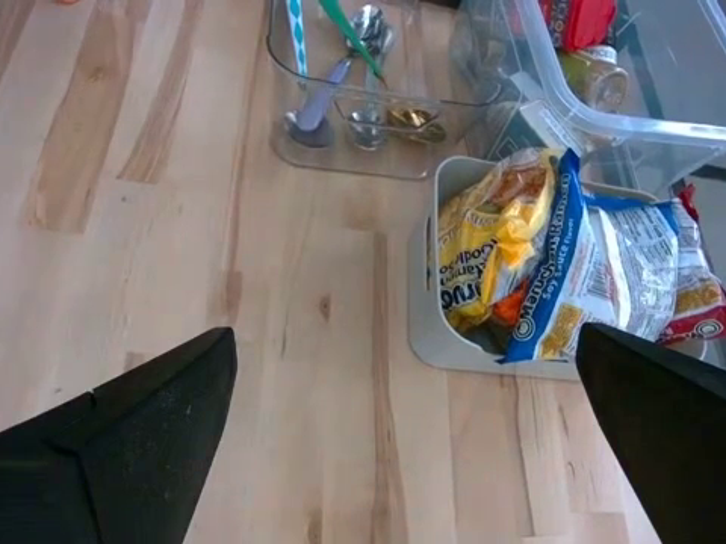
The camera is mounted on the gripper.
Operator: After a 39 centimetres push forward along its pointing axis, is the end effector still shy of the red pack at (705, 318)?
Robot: No.
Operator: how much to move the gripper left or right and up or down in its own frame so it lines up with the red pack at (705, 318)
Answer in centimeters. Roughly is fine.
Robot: 21 centimetres right, 9 centimetres down.
